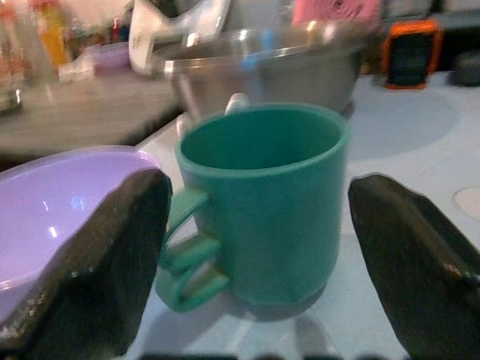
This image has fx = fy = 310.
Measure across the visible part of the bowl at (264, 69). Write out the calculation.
Physical size ≈ 20.0 cm
Endpoints: (165, 76), (360, 64)
Apparent size = √((360 - 165)² + (76 - 64)²) = 195 px
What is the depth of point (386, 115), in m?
0.372
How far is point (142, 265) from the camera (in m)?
0.074
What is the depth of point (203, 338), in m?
0.157
